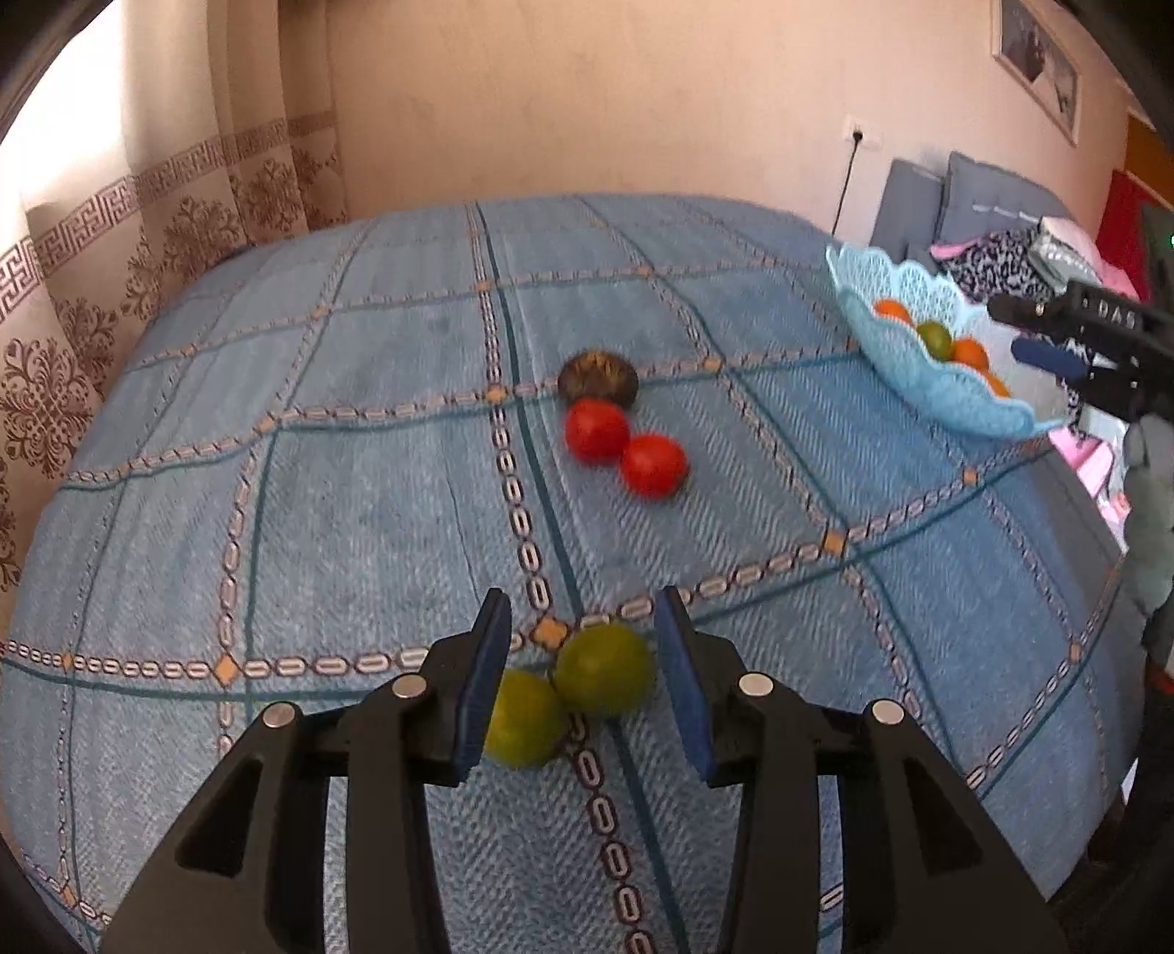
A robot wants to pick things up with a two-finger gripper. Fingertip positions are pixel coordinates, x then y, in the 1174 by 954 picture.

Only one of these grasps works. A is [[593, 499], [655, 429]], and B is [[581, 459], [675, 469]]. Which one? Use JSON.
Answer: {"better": "A", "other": "too_narrow"}

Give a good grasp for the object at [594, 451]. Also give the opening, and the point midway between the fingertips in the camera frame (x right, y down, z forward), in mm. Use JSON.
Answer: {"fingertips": [[589, 495], [643, 427]], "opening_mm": 47, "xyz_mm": [15, -11, 191]}

